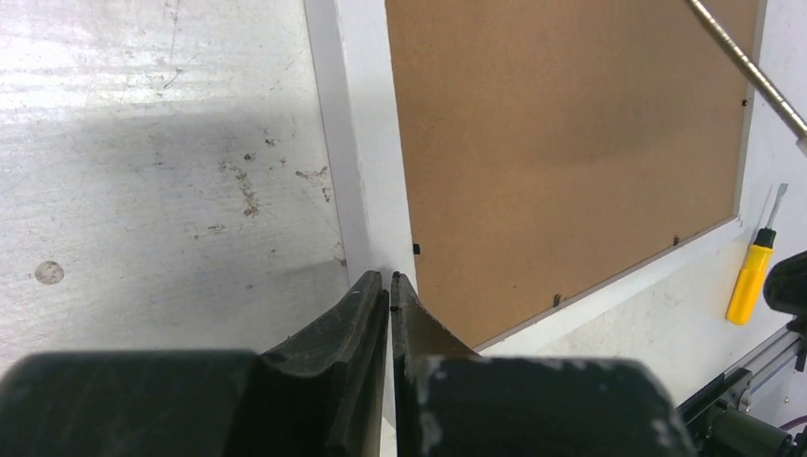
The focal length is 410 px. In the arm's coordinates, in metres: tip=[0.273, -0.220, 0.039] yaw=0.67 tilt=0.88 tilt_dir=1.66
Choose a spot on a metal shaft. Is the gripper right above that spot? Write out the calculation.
Metal shaft: pixel (718, 35)
Where the gripper would land: (353, 264)
Offset right in the picture ≈ 0.266 m
Offset up in the picture ≈ 0.126 m
Picture right, in the arm's axes = (cos(yaw), sin(yaw)) = (cos(0.67), sin(0.67)) = (0.784, 0.621)
Picture up, in the arm's axes = (-sin(yaw), cos(yaw)) = (-0.621, 0.784)
Move = offset right × picture right + offset up × picture up = 0.266 × (0.784, 0.621) + 0.126 × (-0.621, 0.784) = (0.130, 0.264) m
Target = tip + move = (0.273, -0.220) + (0.130, 0.264) = (0.403, 0.044) m
Length of the move = √(0.130² + 0.264²) = 0.294 m
Lined up (within 0.02 m)? 0.294 ≥ 0.02, so no
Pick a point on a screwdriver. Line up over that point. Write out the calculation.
Screwdriver: pixel (760, 249)
Where the gripper would land: (353, 264)
Offset right in the picture ≈ 0.444 m
Offset up in the picture ≈ -0.044 m, after correcting for the viewing angle (in raw pixels, the point is above the landing spot)
Picture right, in the arm's axes = (cos(yaw), sin(yaw)) = (cos(0.67), sin(0.67)) = (0.784, 0.621)
Picture up, in the arm's axes = (-sin(yaw), cos(yaw)) = (-0.621, 0.784)
Move = offset right × picture right + offset up × picture up = 0.444 × (0.784, 0.621) + (-0.044) × (-0.621, 0.784) = (0.375, 0.241) m
Target = tip + move = (0.273, -0.220) + (0.375, 0.241) = (0.648, 0.021) m
Length of the move = √(0.375² + 0.241²) = 0.446 m
Lined up before the move (within 0.02 m)? 0.446 ≥ 0.02, so no
